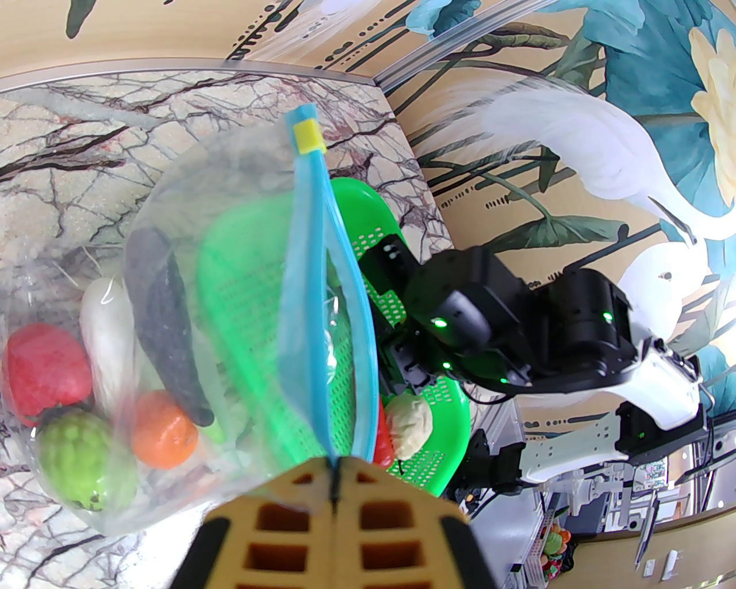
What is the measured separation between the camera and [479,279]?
0.720 feet

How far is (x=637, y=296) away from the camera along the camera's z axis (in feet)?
1.93

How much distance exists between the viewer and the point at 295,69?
56.7cm

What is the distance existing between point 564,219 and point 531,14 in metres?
0.43

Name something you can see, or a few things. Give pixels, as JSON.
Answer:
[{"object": "zip-top bag", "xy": [172, 190]}, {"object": "white cucumber", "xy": [109, 334]}]

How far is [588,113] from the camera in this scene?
0.55 metres

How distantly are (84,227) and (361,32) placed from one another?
1.758 ft

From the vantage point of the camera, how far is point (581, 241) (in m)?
0.64

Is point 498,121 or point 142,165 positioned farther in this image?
point 498,121

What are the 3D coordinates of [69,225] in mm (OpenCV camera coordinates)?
(-239, -52, 280)

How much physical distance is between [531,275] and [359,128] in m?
0.46

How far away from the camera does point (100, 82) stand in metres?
0.32

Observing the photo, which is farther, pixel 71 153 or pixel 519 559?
pixel 519 559

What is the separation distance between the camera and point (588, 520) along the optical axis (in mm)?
2327

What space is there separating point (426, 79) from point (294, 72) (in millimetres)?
329

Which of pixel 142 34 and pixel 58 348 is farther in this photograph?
pixel 142 34

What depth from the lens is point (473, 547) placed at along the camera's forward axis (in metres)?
0.05

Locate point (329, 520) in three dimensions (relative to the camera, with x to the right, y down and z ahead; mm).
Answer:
(-1, 45, 62)
